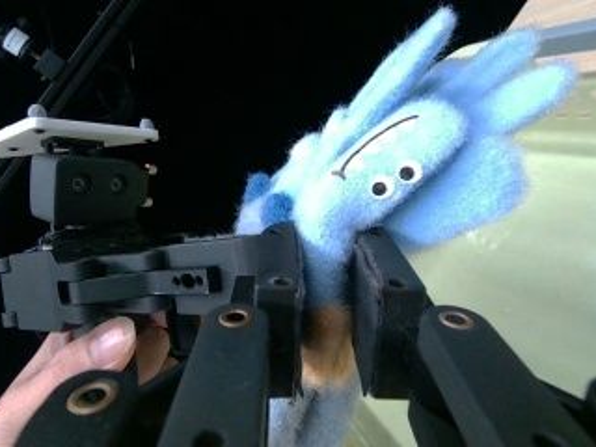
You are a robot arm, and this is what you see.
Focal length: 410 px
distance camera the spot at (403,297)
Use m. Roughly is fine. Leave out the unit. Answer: 0.07
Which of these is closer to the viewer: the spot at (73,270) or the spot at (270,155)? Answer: spot at (73,270)
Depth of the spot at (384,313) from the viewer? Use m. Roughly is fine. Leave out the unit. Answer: 0.07
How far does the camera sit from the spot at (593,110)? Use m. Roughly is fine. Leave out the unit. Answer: 0.26
